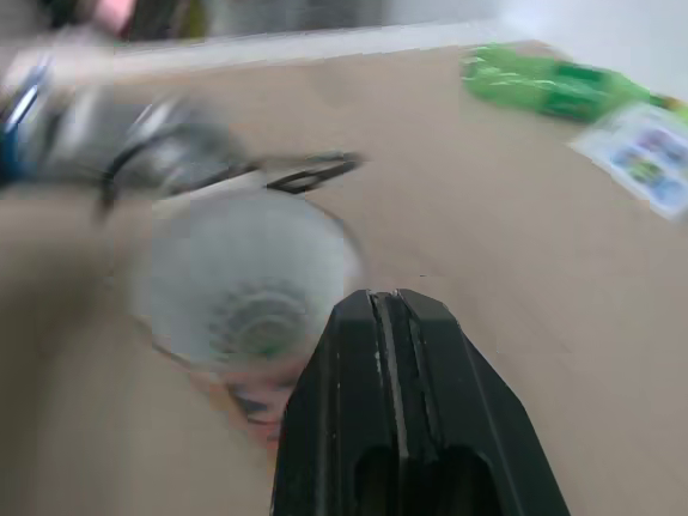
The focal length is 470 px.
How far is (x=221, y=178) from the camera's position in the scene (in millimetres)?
295

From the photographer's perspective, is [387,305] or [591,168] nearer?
[387,305]

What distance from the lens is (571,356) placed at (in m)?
0.294

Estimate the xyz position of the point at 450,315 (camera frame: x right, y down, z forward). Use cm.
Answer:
(1.8, 1.0, 7.9)

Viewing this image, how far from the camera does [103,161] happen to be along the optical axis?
29.6cm

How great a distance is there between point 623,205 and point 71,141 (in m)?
0.441

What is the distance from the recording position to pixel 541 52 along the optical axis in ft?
2.369

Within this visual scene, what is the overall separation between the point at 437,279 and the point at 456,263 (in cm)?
2.4

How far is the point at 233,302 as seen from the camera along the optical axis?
17.5 centimetres

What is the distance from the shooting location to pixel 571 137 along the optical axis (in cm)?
51.0

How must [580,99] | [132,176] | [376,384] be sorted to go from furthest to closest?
[580,99] → [132,176] → [376,384]

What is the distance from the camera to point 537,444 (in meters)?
0.060

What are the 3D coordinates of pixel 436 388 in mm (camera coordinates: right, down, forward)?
(12, 18, 63)

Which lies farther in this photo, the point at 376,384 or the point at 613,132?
the point at 613,132

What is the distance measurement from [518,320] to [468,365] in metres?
0.269

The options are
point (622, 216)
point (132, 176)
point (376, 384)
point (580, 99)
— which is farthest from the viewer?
point (580, 99)

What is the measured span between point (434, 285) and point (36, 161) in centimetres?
27.9

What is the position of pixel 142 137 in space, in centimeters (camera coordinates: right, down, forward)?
(-12.6, -7.6, 29.4)

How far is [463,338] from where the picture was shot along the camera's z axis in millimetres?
74

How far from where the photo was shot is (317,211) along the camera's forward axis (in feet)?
0.550

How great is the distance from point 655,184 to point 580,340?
228mm

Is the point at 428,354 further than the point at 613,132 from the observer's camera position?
No

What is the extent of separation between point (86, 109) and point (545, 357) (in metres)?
0.330
